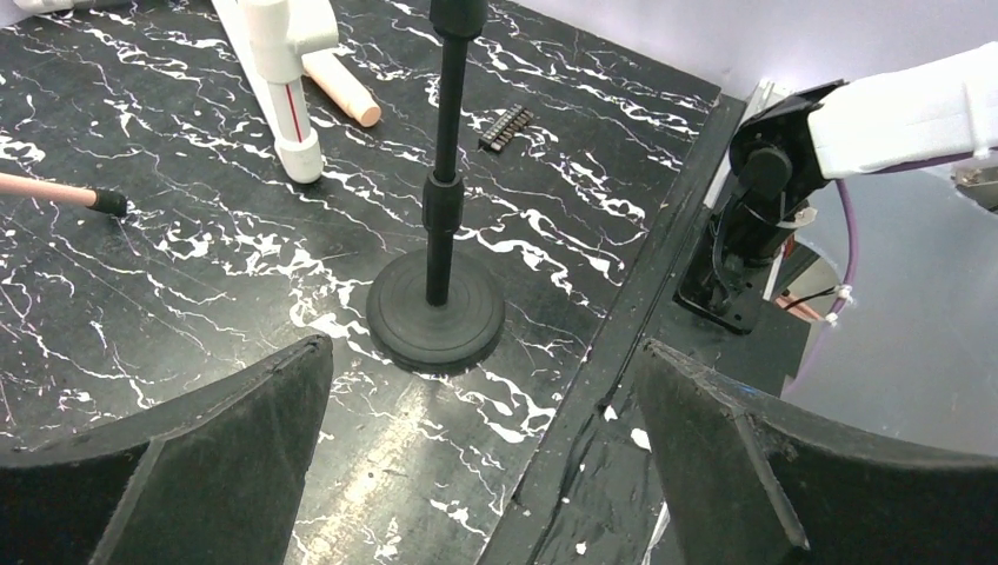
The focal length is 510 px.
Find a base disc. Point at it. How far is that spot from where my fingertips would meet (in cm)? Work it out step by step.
Where the fingertips would meet: at (481, 348), depth ≈ 14.9 cm
Base disc: at (431, 338), depth ≈ 37.9 cm
Ahead = object depth - fingertip depth = 37.9 - 14.9 = 23.0 cm
Right of the fingertips ≈ -4.1 cm
Down from the fingertips ≈ 2.0 cm
Total distance = sqrt(ahead^2 + right^2 + down^2) = sqrt(23.0^2 + (-4.1)^2 + 2.0^2) = 23.4 cm
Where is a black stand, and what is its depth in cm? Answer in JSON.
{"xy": [434, 297], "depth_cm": 38.0}
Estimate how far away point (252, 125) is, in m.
0.502
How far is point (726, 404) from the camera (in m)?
0.094
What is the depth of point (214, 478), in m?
0.087
